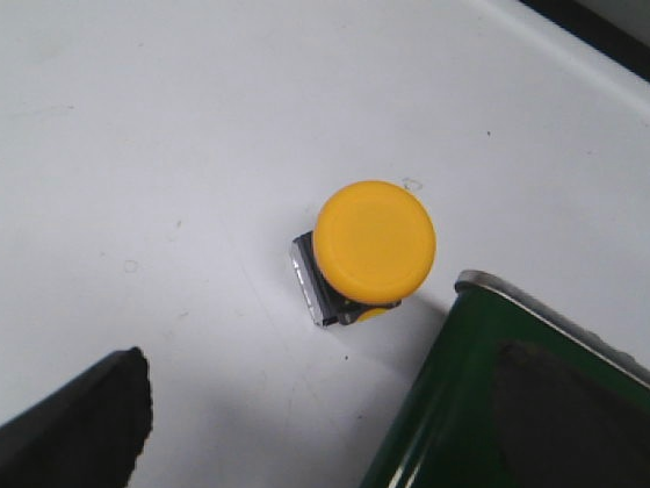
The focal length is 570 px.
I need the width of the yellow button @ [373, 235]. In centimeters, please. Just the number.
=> 3.7
